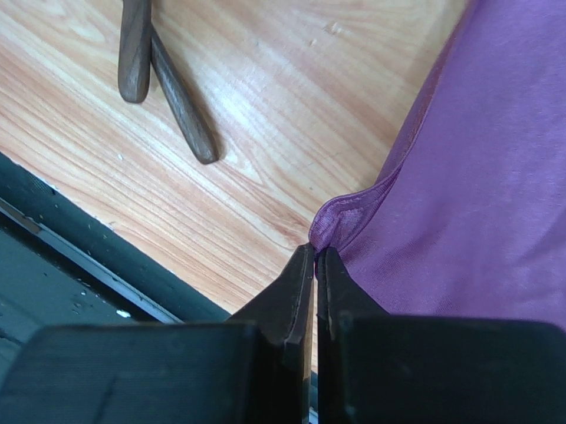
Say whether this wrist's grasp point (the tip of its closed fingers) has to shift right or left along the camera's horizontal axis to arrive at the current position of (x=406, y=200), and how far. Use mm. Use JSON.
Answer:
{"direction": "right", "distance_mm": 45}

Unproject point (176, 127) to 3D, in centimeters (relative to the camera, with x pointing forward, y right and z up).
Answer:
(18.4, -5.0, 4.0)

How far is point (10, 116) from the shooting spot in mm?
199

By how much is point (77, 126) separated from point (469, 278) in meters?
0.20

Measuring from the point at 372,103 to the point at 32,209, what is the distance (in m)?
0.20

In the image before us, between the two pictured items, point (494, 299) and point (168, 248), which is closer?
point (494, 299)

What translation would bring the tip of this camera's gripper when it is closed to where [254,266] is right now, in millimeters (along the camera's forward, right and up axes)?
(49, -26, -12)

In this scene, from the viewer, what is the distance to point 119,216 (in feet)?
0.67

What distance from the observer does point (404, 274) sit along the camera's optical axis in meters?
0.18

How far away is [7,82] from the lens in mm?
194

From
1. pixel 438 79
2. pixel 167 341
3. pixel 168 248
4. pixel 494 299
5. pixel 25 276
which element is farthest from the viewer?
pixel 25 276

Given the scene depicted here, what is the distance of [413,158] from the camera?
16.4 cm

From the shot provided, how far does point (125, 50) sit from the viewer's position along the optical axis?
15.8 cm

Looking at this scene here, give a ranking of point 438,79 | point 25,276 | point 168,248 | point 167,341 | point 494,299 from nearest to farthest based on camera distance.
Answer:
point 167,341, point 438,79, point 494,299, point 168,248, point 25,276

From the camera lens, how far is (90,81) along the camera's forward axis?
0.607 feet

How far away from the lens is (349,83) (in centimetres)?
16.1

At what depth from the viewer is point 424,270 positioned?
0.589 feet

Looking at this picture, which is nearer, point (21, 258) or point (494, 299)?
point (494, 299)

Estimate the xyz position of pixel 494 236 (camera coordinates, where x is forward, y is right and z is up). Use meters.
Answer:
(0.169, 0.099, -0.011)

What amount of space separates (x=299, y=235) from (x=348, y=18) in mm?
99

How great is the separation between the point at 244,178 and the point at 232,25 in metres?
0.07

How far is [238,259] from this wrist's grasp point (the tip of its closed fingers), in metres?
0.06

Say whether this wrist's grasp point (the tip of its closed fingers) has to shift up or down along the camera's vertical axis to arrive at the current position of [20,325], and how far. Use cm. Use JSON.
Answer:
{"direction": "down", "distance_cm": 5.1}

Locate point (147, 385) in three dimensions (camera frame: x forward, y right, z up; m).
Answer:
(0.032, -0.011, -0.014)

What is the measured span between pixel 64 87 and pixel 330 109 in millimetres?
127

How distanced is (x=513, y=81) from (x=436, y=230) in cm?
7.1

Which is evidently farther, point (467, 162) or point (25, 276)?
point (25, 276)
